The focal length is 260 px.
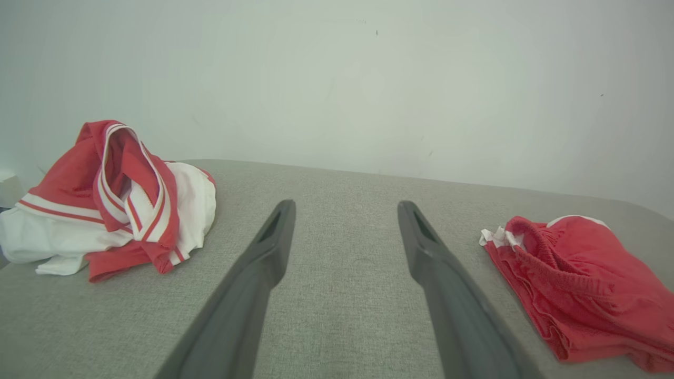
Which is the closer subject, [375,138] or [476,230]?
[476,230]

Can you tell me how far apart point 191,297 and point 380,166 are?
0.540m

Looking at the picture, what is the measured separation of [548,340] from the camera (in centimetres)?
20.7

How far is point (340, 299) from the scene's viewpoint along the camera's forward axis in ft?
0.741

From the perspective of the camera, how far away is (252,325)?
6.7cm

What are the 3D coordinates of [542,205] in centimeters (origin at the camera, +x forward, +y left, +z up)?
(43.1, -35.9, -0.8)

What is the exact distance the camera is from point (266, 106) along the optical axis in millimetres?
593

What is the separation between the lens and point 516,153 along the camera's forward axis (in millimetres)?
649

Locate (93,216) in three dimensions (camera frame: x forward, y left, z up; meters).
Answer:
(0.231, 0.229, -0.015)

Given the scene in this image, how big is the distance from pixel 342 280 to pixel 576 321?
0.202m

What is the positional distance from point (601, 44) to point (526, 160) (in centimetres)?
29.6

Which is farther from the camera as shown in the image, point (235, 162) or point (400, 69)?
point (400, 69)

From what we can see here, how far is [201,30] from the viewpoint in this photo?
1.703 feet

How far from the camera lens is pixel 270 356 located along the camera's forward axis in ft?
0.604

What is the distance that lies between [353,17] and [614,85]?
2.134ft

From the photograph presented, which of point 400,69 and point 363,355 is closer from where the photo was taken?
point 363,355

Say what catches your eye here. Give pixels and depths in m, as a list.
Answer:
- garment [574,279]: 0.193 m

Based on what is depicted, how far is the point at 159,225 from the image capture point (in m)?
0.216
